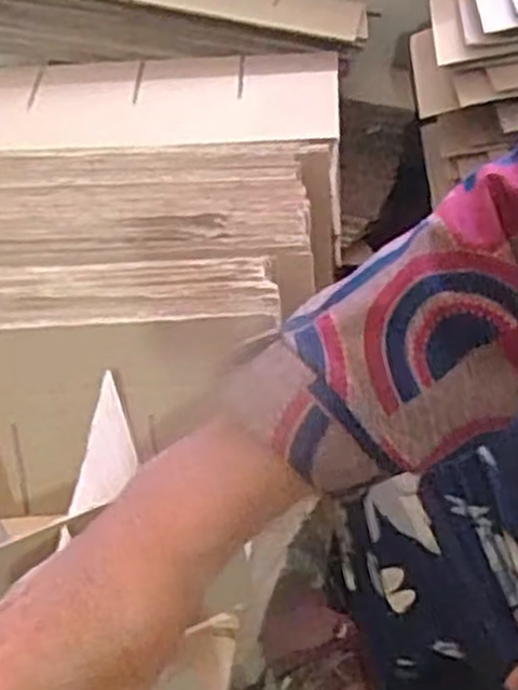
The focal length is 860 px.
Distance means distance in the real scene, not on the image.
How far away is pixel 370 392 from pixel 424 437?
0.03 meters

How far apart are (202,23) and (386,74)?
25.9 cm

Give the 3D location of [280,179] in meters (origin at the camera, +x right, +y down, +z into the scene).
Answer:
(0.018, -0.126, 0.650)

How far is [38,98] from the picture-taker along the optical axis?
0.75 m

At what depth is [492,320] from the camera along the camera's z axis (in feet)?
1.02

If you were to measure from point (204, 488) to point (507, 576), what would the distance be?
19.4 cm

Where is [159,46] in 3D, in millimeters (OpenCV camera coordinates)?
(-87, -268, 777)

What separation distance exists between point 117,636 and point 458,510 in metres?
0.21

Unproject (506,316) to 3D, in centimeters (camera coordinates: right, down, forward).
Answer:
(9.2, -1.1, 31.0)

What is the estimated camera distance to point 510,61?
0.63 m

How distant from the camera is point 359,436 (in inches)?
12.51

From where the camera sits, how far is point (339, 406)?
312 mm

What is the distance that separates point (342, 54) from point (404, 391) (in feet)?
1.72

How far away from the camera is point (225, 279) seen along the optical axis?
575mm

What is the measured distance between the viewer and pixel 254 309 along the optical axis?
548 millimetres

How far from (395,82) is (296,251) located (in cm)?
44.4

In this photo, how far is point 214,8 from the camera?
2.489 ft

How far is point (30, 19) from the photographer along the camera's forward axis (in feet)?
2.57
